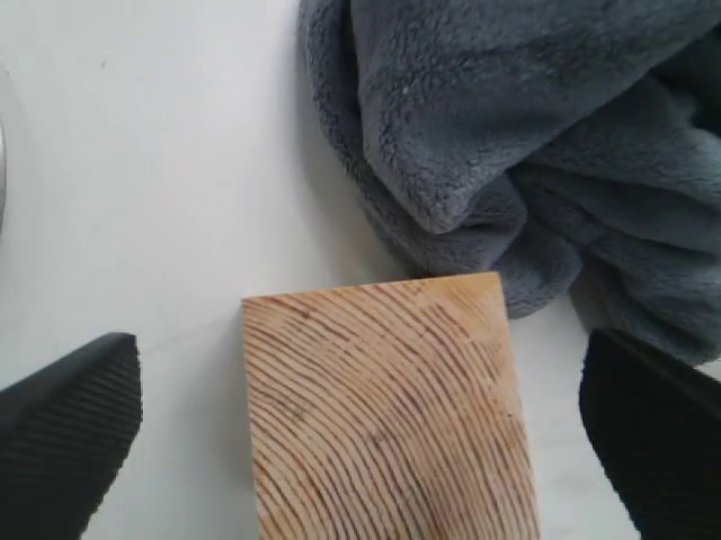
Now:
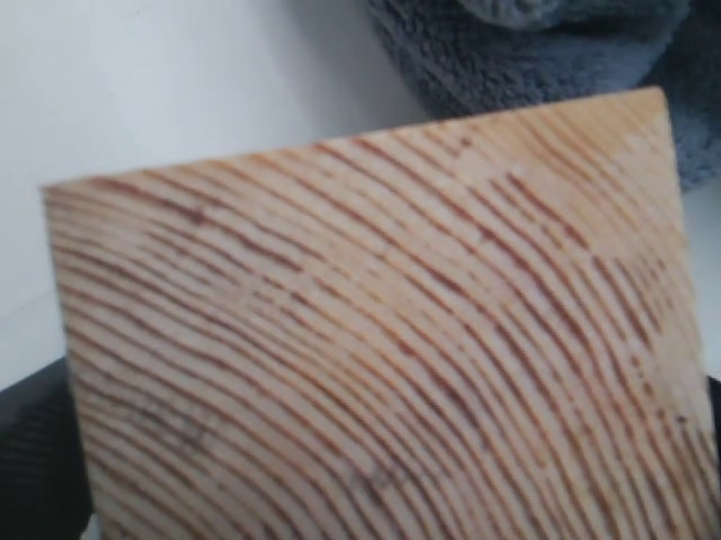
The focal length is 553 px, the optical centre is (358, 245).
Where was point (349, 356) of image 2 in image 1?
[366, 380]
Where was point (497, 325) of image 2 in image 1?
[431, 369]
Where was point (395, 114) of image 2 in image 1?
[371, 254]
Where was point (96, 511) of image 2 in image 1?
[252, 446]
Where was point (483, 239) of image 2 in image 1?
[426, 330]
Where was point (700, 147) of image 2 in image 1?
[536, 288]
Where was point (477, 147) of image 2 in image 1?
[423, 291]
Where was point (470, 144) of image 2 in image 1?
[420, 290]
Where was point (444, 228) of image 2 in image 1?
[408, 327]
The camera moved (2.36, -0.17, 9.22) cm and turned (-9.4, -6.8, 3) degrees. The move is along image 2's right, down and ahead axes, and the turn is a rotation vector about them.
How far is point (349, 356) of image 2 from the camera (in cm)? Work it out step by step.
In image 1: (366, 380)
Lens distortion: small
Corrected for the turn = (366, 380) rotated by (9.4, 6.8, -3) degrees = (436, 285)
Shift in x = 436 − 349 = 87 px
Pixels from centre = 436 − 358 = 78 px
Depth = (focal length × move right − pixels from centre × move ahead) ÷ shift = (553 × 2.36 − 78 × 9.22) ÷ 87 = (1305.08 − 719.16) ÷ 87 = 585.92 ÷ 87 = 6.7 cm
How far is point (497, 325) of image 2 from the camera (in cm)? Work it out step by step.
In image 1: (431, 369)
Lens distortion: small
Corrected for the turn = (431, 369) rotated by (9.4, 6.8, -3) degrees = (501, 272)
Shift in y = 272 − 325 = -53 px
Pixels from centre = 272 − 245 = 27 px
Depth = (focal length × move down − pixels from centre × move ahead) ÷ shift = (553 × (-0.17) − 27 × 9.22) ÷ (-53) = (-94.01 − 248.94) ÷ (-53) = -342.95 ÷ (-53) = 6.5 cm
